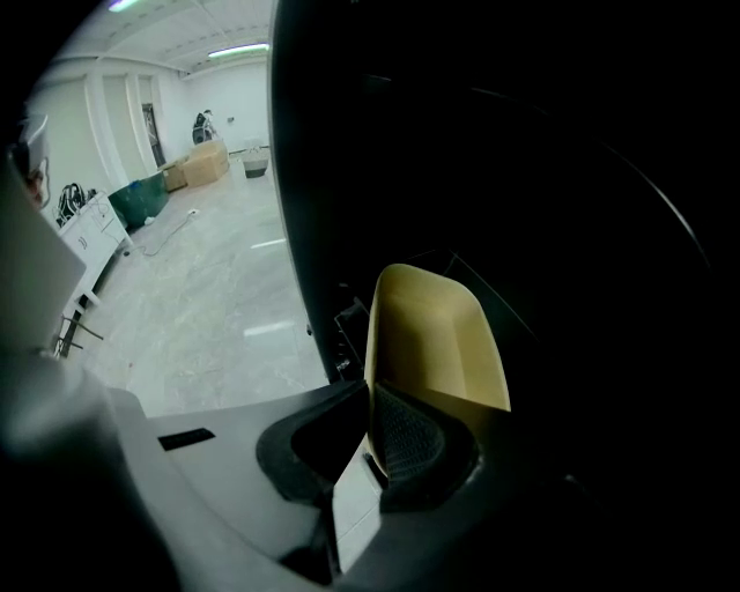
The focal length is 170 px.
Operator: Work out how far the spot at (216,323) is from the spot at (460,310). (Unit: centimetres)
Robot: roughly 119.1 cm
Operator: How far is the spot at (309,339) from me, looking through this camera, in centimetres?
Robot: roughly 84.3 cm
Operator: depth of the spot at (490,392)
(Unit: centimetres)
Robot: roughly 13.0 cm
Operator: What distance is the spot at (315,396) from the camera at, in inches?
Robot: roughly 3.1 in
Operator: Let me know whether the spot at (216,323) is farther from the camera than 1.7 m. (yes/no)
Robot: no
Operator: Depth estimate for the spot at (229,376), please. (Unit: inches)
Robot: roughly 26.5 in
